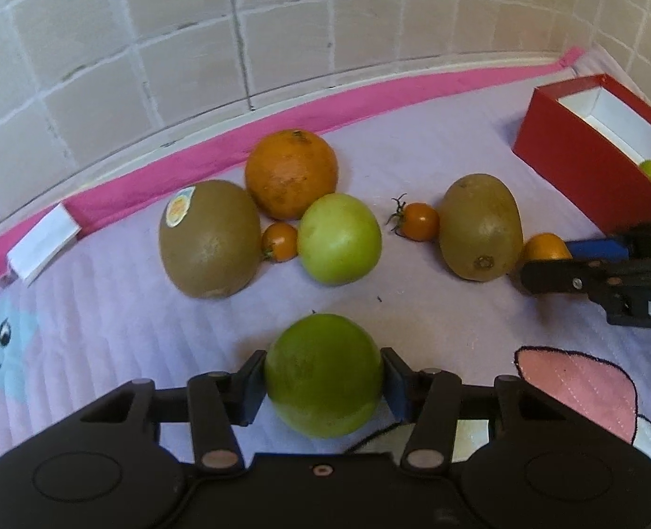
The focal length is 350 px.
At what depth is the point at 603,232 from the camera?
22.0 cm

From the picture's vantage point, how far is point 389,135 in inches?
10.61

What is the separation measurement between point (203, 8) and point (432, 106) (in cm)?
21.5

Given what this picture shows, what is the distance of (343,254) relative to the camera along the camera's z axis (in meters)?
0.17

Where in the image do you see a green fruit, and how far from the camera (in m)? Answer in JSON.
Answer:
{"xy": [325, 375], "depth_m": 0.116}

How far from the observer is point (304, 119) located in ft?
0.88

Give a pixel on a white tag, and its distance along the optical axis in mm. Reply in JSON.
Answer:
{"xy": [43, 244], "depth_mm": 189}

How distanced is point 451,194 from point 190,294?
0.16 metres

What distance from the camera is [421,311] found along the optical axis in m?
0.19

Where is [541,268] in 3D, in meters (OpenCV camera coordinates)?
(0.112, 0.002, 0.158)

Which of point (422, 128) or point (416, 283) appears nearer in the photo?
point (416, 283)

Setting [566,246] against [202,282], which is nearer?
[202,282]

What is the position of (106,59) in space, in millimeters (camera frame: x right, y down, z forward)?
(-146, -138, 174)

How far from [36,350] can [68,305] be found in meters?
0.04

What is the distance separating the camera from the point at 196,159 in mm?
245

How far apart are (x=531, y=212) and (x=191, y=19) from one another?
0.917 ft

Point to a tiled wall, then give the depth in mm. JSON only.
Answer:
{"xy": [226, 27], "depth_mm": 205}

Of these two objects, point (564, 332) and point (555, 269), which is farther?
point (564, 332)

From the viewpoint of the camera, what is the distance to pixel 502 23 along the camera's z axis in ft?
1.03

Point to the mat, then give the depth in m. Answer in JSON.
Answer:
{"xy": [85, 344], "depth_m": 0.168}

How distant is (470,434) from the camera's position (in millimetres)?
145

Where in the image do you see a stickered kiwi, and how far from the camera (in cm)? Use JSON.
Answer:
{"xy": [210, 237], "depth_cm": 16.8}
